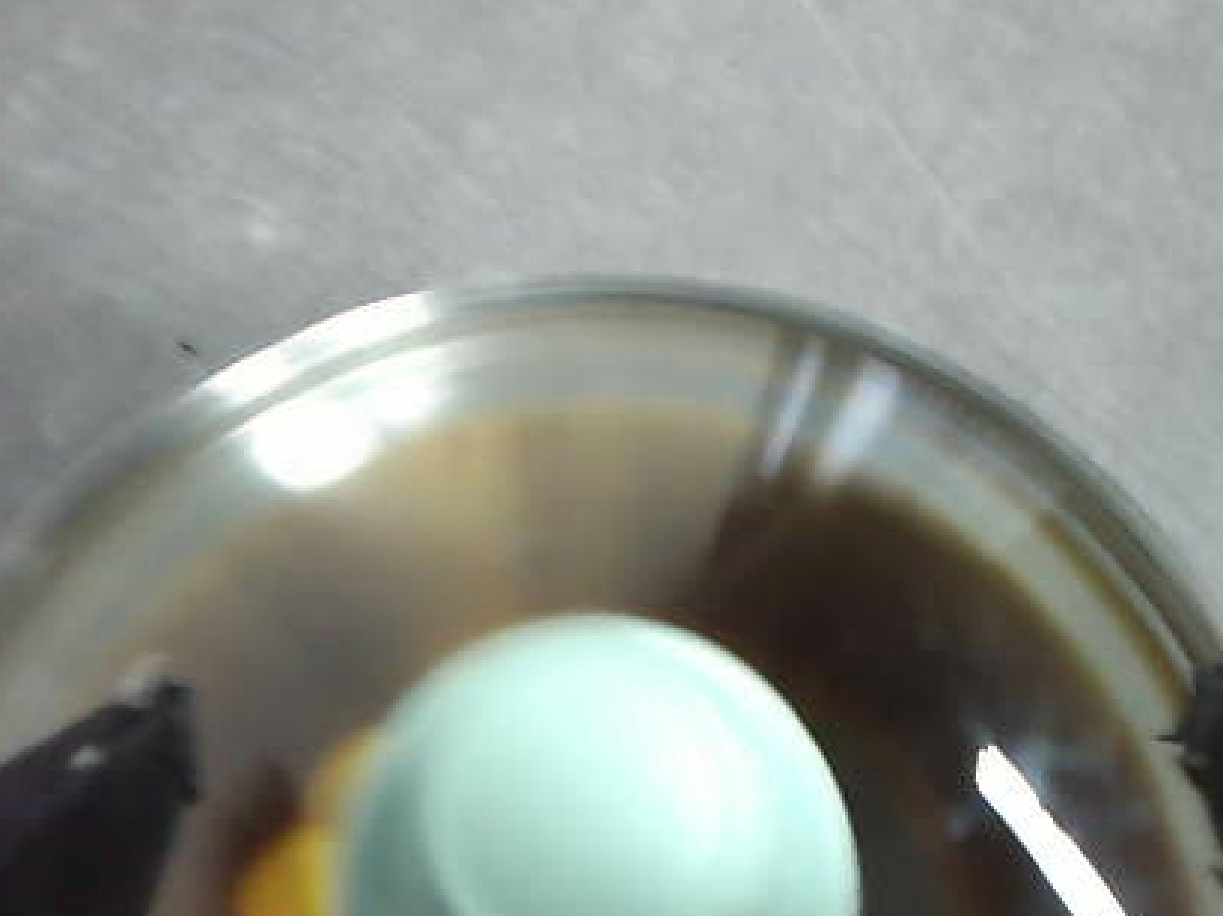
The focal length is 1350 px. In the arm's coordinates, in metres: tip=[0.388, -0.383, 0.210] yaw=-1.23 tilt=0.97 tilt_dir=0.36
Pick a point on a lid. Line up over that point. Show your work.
Lid: at (912, 572)
Spot straight below the gripper: (705, 715)
Offset right in the picture: about 0.025 m
Offset up in the picture: about 0.029 m
Picture right, in the arm's axes = (cos(yaw), sin(yaw)) = (cos(-1.23), sin(-1.23)) = (0.334, -0.942)
Picture up, in the arm's axes = (-sin(yaw), cos(yaw)) = (0.942, 0.334)
Move = offset right * picture right + offset up * picture up = 0.025 * (0.334, -0.942) + 0.029 * (0.942, 0.334) = (0.036, -0.014) m
New position = tip + move = (0.388, -0.383) + (0.036, -0.014) = (0.424, -0.397) m
Distance to move = sqrt(0.036^2 + (-0.014)^2) = 0.039 m
Lined up before the move (within 0.02 m)? 0.039 >= 0.02, so no
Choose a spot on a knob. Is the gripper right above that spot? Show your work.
Knob: at (605, 869)
Spot straight below the gripper: (705, 715)
Offset right in the picture: about -0.008 m
Offset up in the picture: about -0.016 m
Picture right, in the arm's axes = (cos(yaw), sin(yaw)) = (cos(-1.23), sin(-1.23)) = (0.334, -0.942)
Picture up, in the arm's axes = (-sin(yaw), cos(yaw)) = (0.942, 0.334)
Move = offset right * picture right + offset up * picture up = -0.008 * (0.334, -0.942) + (-0.016) * (0.942, 0.334) = (-0.018, 0.002) m
New position = tip + move = (0.388, -0.383) + (-0.018, 0.002) = (0.370, -0.381) m
Distance to move = sqrt((-0.018)^2 + 0.002^2) = 0.018 m
Lined up (within 0.02 m)? 0.018 < 0.02, so yes
